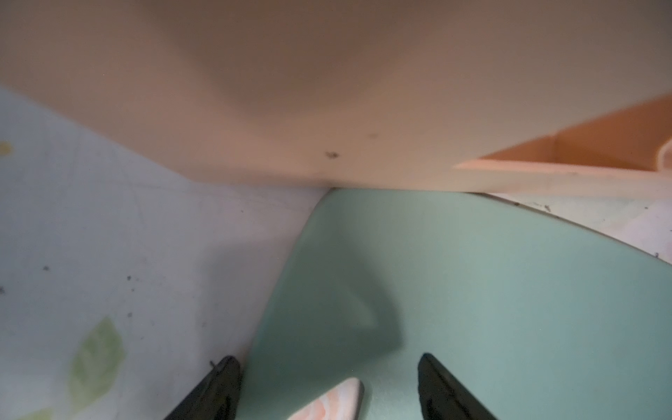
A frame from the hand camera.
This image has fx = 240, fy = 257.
Q1. Find the distance between the spot at pixel 179,351 and the camera.
A1. Approximately 9.3 cm.

Q2. How much distance separates the camera from the spot at pixel 407,268?
A2. Looks like 11.2 cm.

Q3. What's the range from the camera to the spot at pixel 85,270?
A3. 8.6 cm from the camera.

